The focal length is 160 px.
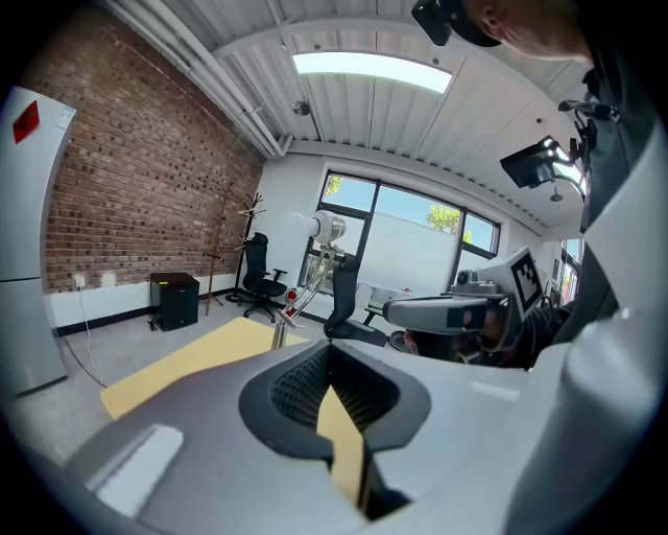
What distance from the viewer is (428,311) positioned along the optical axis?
0.128 metres

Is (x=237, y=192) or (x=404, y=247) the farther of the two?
(x=404, y=247)

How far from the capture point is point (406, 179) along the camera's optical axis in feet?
7.365

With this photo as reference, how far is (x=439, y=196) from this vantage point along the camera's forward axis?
2.360 metres

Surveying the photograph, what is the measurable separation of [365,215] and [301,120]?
6.032ft

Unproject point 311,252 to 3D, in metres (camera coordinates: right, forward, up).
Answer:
(-0.334, 2.797, 0.202)

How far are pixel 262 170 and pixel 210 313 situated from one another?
2.554 m

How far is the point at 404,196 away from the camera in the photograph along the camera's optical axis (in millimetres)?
2541

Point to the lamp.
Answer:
[325, 227]

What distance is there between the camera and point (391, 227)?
2.582 metres

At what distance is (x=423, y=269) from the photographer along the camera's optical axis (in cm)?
252.1

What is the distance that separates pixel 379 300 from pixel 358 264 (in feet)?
4.281

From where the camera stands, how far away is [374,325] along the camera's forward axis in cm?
243.7

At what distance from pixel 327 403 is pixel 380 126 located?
2638 mm

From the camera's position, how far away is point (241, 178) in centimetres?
214.7

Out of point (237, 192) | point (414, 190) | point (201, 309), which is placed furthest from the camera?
point (414, 190)

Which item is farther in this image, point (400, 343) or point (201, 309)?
point (400, 343)

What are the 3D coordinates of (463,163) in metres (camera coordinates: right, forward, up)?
(1.969, 1.676, 1.476)
